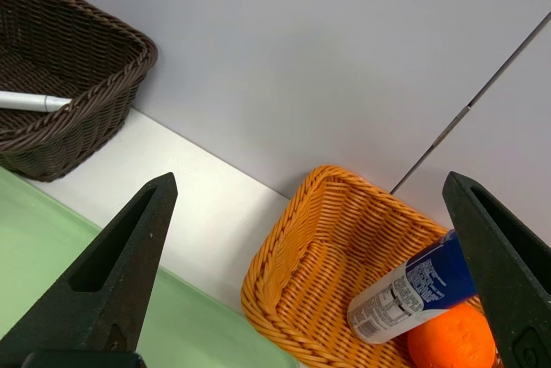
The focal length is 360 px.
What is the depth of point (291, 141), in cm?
38.7
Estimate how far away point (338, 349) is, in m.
0.335
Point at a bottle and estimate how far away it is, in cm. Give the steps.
Location: (429, 285)
Endpoints: (396, 268), (425, 320)
Apparent span = √((425 - 396)² + (320 - 268)²) = 60 px
Actual span ≈ 4.6 cm
Depth = focal length × actual span / apparent span = 360 × 4.6 / 60 = 27.6 cm
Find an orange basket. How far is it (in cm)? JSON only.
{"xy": [347, 233], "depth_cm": 40.1}
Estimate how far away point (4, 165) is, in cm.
32.7
